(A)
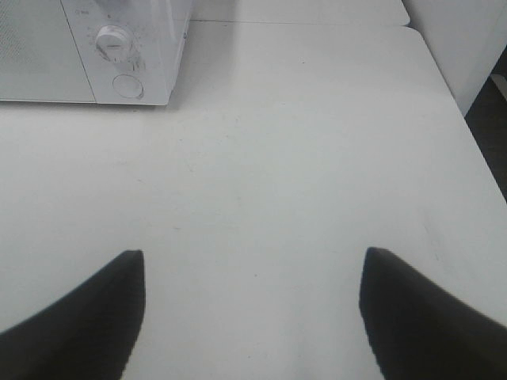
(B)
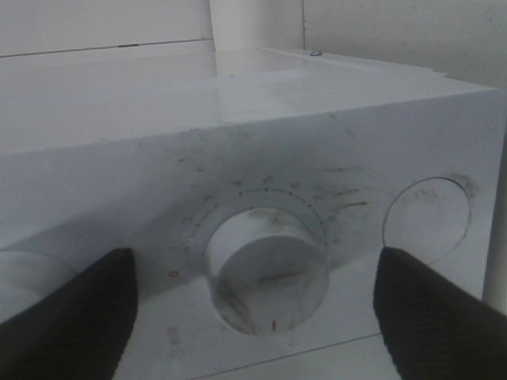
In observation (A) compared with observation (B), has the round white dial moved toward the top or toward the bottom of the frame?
toward the top

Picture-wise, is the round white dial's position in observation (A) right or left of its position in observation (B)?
left

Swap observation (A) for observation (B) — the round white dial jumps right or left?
right

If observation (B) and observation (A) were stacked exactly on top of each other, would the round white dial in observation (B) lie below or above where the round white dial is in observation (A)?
below

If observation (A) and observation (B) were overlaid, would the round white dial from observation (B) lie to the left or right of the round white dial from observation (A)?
right

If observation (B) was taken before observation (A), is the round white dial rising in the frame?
yes

